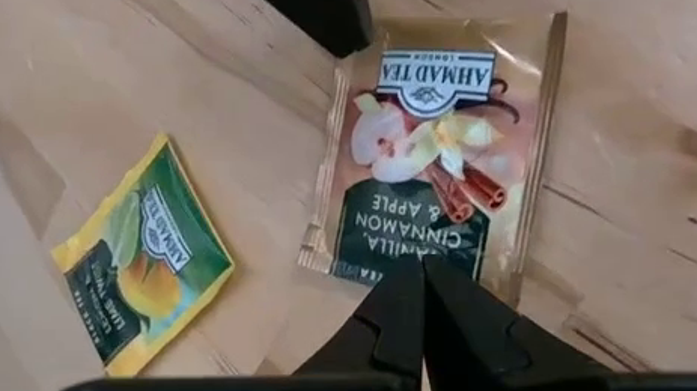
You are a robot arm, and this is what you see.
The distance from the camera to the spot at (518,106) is 11.7 centimetres.
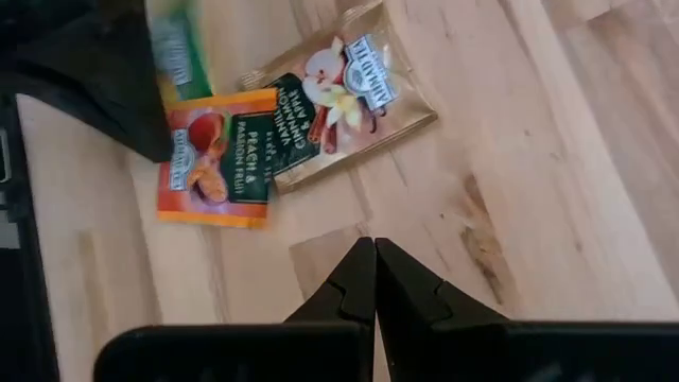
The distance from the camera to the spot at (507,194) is 12.8 centimetres.
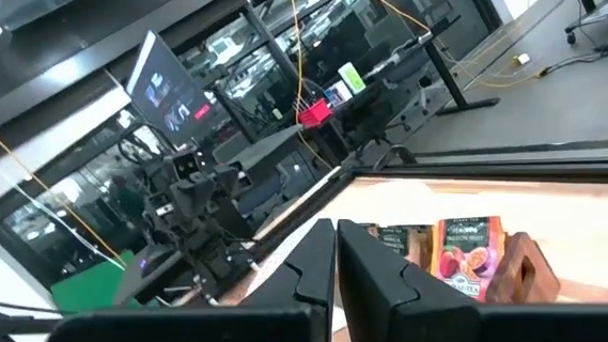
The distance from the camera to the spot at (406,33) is 424.2 centimetres.
